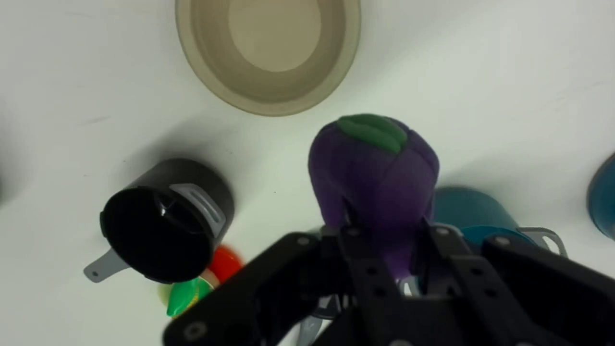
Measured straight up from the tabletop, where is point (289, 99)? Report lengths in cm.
3.4 cm

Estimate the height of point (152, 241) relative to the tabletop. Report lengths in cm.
5.2 cm

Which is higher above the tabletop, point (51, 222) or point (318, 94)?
point (318, 94)

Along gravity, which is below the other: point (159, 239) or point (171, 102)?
point (171, 102)

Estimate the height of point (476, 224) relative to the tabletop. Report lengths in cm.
7.3 cm

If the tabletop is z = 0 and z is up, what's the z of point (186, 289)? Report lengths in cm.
5.1 cm

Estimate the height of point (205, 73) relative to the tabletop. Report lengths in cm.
3.5 cm

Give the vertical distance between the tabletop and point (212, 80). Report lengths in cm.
3.5 cm

